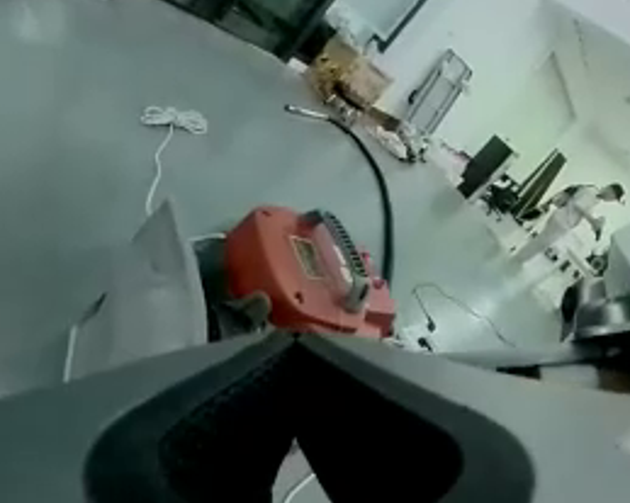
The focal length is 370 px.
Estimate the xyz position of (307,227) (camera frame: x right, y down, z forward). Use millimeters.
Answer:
(-10, -32, 492)

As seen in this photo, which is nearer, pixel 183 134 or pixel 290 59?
pixel 183 134

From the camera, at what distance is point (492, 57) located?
3.75m

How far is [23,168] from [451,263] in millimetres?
2195

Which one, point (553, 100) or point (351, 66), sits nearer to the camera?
point (351, 66)

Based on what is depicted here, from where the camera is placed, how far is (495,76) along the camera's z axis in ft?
13.35

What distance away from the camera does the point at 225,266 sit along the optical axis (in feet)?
1.41

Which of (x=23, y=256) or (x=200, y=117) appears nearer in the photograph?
(x=23, y=256)

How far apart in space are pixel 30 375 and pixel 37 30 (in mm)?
1258

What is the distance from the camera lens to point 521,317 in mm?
2587

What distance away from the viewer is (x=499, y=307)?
237.1cm

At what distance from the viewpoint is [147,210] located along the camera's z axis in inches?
35.07

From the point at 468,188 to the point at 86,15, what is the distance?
5.15 metres

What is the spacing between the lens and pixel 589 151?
22.525 ft

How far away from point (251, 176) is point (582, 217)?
408.0 cm

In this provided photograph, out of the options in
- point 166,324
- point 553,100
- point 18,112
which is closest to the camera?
point 166,324

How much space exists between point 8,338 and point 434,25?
385.8 cm

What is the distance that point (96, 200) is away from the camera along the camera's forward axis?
80.0 cm

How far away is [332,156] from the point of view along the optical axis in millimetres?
2096

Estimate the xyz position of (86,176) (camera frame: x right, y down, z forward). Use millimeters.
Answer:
(-580, -168, 817)

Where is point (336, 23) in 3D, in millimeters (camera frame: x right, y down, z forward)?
(234, -2105, 2957)

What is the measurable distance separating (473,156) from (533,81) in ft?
5.55

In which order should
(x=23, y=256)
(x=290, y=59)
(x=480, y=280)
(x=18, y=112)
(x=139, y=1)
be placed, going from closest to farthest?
(x=23, y=256) → (x=18, y=112) → (x=139, y=1) → (x=480, y=280) → (x=290, y=59)
